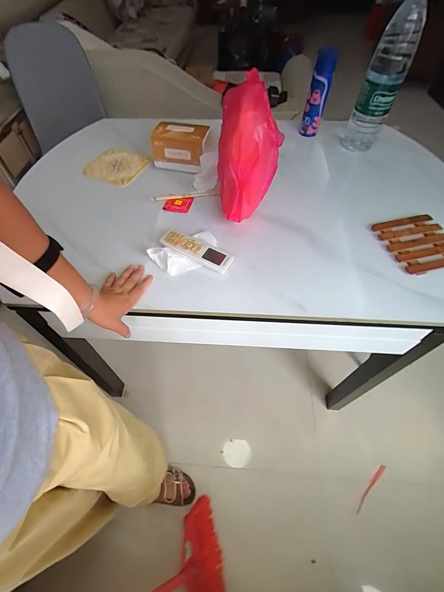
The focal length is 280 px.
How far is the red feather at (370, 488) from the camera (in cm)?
102.8
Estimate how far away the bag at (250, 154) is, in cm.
58.2
